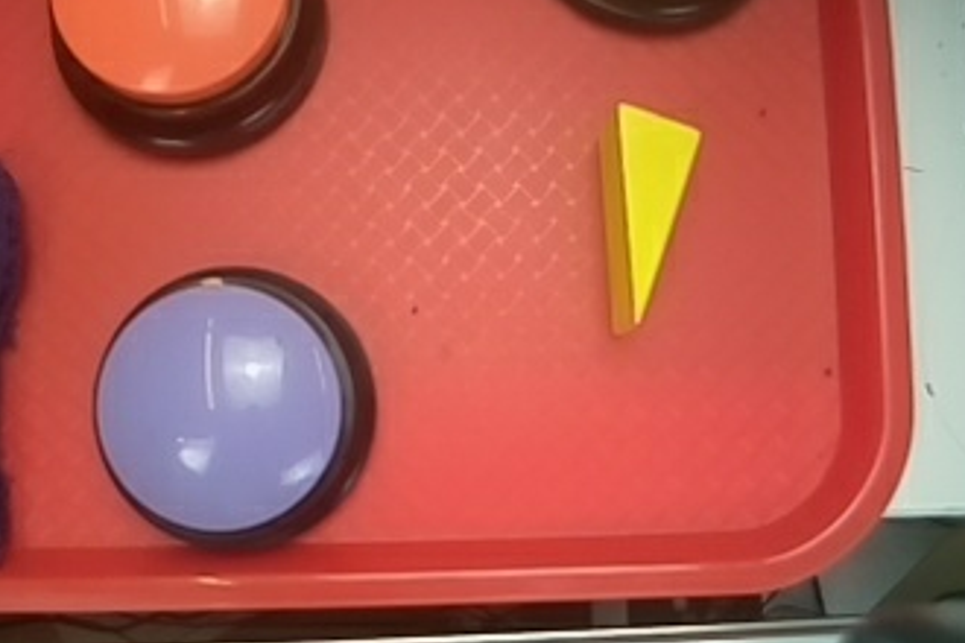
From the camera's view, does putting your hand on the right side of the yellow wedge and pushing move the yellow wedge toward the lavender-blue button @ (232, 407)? yes
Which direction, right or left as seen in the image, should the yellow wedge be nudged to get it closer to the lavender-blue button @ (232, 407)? left
